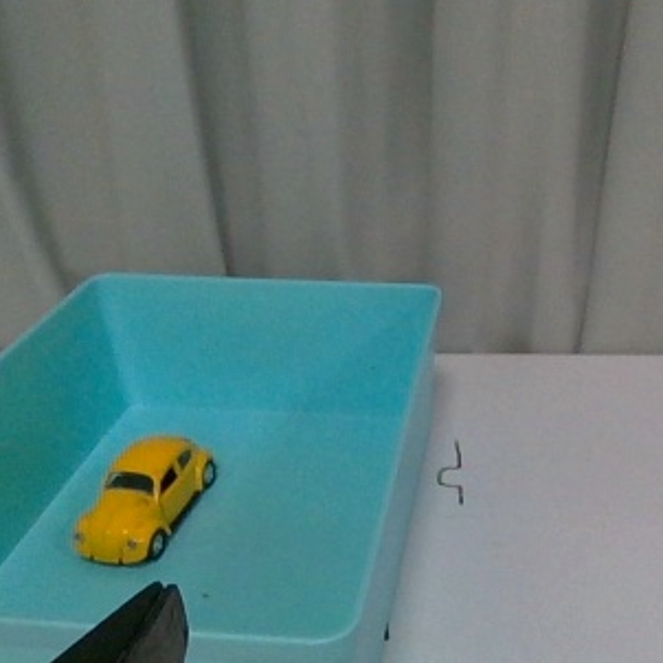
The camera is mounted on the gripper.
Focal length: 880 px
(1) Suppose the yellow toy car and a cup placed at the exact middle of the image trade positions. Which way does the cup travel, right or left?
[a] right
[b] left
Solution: [b]
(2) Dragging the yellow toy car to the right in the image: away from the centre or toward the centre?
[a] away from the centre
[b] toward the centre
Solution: [b]
